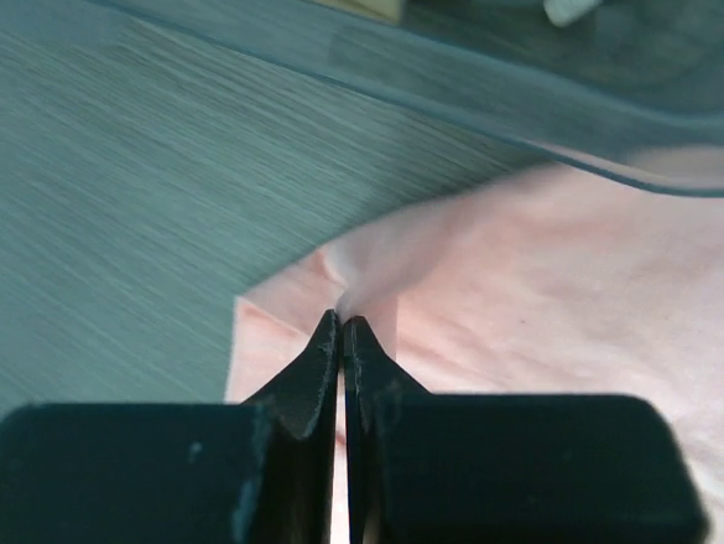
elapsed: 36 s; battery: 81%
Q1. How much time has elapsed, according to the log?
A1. The elapsed time is 36 seconds.

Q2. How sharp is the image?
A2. Rather soft and slightly blurry

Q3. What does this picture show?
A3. A dark two-fingered gripper is pinching a fold of pale pink cloth above a grey-green surface.

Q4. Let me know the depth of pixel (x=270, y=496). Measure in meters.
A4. I'd say 0.037 metres.

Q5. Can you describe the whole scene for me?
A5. Two dark gripper fingers come in from the bottom and meet on a raised fold of pale pink fabric. The fabric lies over a grey-green surface with a faint streaky grain. Across the top runs the bluish, see-through-looking edge of something, with a pale object and a yellowish one partly visible beyond it.

